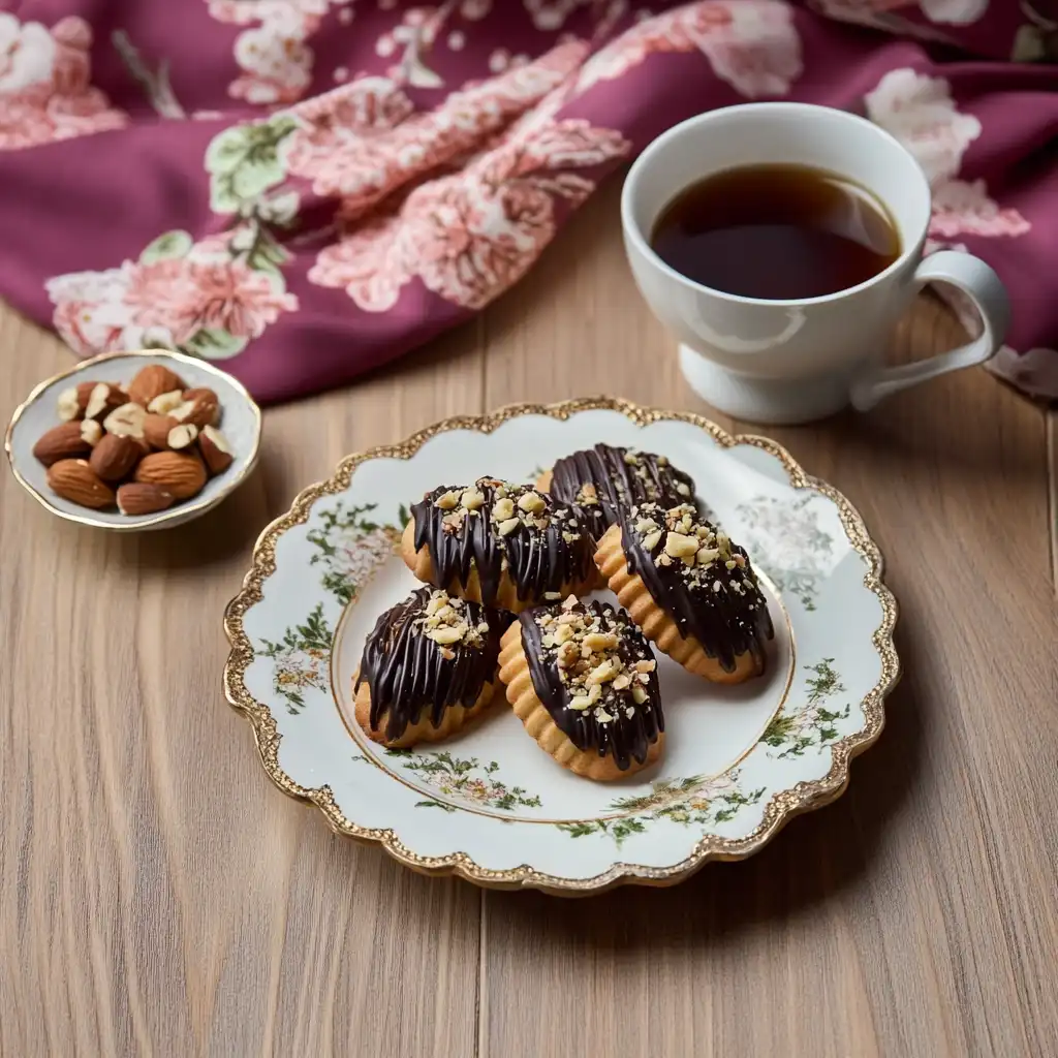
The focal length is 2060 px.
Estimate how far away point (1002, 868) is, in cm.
59.8
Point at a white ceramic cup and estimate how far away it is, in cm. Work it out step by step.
Location: (811, 328)
Edge pixels: (647, 150), (935, 376)
Span in pixels = √((935 − 647)² + (376 − 150)²) = 366 px
True span ≈ 12.0 cm
Distance = focal length × true span ÷ span in pixels = 2060 × 12.0 ÷ 366 = 67.5 cm
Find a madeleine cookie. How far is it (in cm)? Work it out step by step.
Location: (498, 545)
Edge pixels: (405, 530), (593, 564)
Span in pixels = √((593 − 405)² + (564 − 530)²) = 191 px
True span ≈ 5.8 cm
Distance = focal length × true span ÷ span in pixels = 2060 × 5.8 ÷ 191 = 62.6 cm
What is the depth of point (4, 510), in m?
0.69
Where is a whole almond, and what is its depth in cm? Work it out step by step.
Location: (173, 473)
Edge pixels: (137, 466), (205, 479)
Span in pixels = √((205 − 137)² + (479 − 466)²) = 69 px
True span ≈ 2.2 cm
Distance = focal length × true span ÷ span in pixels = 2060 × 2.2 ÷ 69 = 65.7 cm
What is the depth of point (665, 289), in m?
0.66
